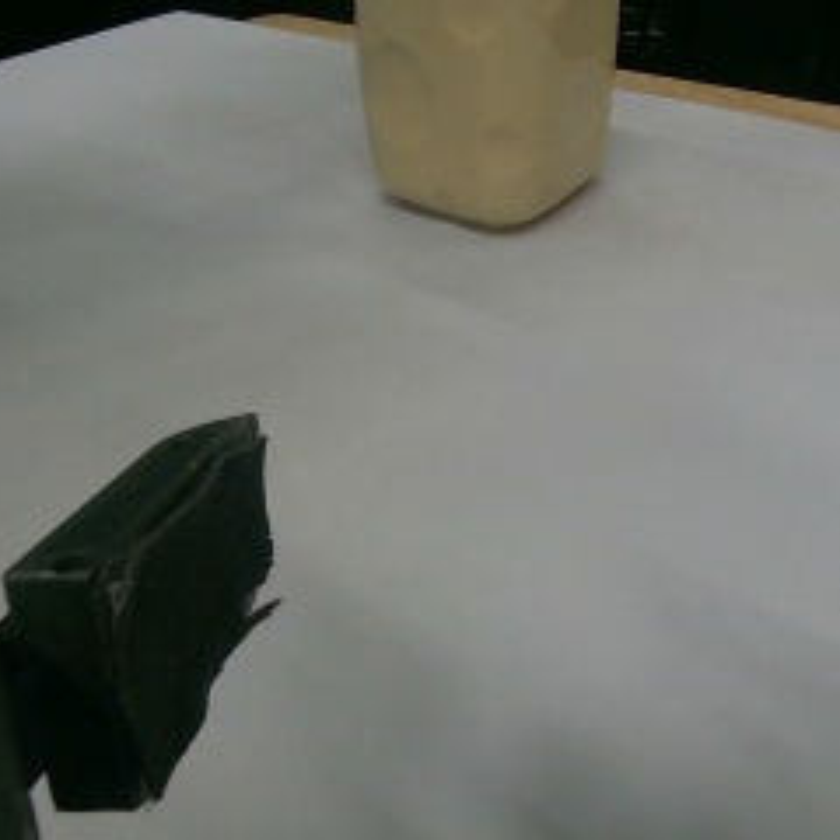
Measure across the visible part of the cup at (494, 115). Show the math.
Physical size: about 9.7 cm
Edge pixels: (365, 115), (607, 115)
Size in the image = 607 - 365 = 242 px
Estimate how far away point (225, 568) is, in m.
0.083
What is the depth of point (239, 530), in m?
0.085
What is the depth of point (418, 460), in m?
0.208
